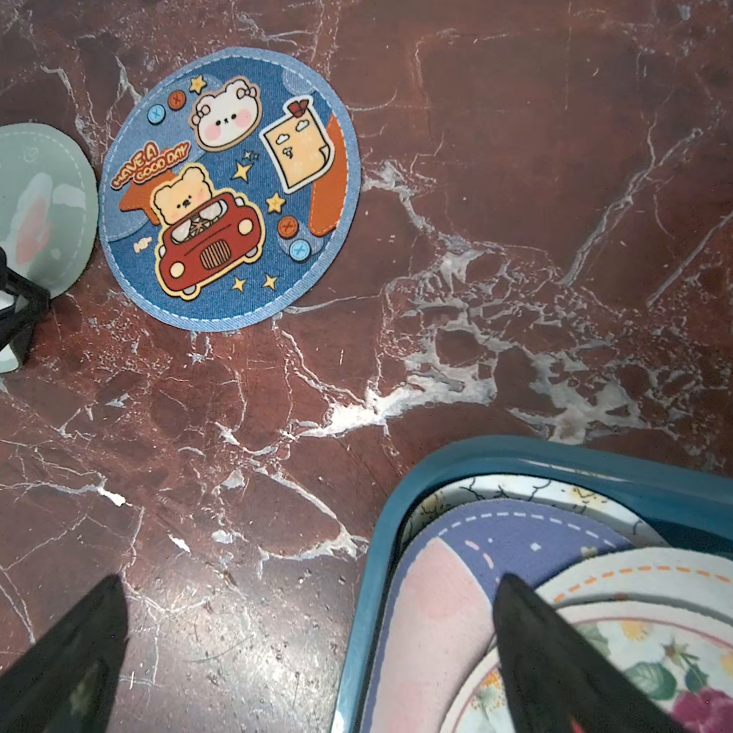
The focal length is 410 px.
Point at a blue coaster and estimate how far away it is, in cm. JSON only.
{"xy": [233, 164], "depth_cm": 27.3}
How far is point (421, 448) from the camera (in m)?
0.23
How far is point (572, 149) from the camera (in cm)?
23.4
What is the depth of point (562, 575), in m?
0.19
